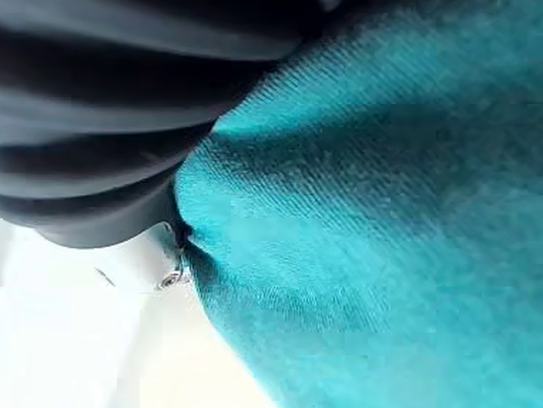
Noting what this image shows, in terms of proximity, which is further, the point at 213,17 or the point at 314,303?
the point at 314,303

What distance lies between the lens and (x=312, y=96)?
68 millimetres

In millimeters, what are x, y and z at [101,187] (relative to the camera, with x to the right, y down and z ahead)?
(-29, -3, 79)

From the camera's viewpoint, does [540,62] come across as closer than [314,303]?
Yes

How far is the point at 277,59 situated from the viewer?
66 mm

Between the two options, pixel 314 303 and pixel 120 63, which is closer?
pixel 120 63

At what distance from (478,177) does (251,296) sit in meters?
0.056

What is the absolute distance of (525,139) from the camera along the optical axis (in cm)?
5.7

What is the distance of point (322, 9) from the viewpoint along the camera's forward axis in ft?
0.200

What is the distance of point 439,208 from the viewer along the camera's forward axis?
6.2cm

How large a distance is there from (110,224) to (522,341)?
0.081 meters

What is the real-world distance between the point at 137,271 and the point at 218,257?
1.9 centimetres

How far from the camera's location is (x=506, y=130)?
5.8cm

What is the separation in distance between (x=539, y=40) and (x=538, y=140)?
0.046 ft

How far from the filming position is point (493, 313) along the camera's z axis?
0.065 m

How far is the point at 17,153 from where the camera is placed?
0.255 ft

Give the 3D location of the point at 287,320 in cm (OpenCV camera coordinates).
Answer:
(0.3, 2.4, 9.0)

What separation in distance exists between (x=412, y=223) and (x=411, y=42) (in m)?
0.027

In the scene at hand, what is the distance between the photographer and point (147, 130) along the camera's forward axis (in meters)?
0.064

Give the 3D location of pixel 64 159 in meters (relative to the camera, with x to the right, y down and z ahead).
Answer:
(-0.033, -0.007, 0.075)
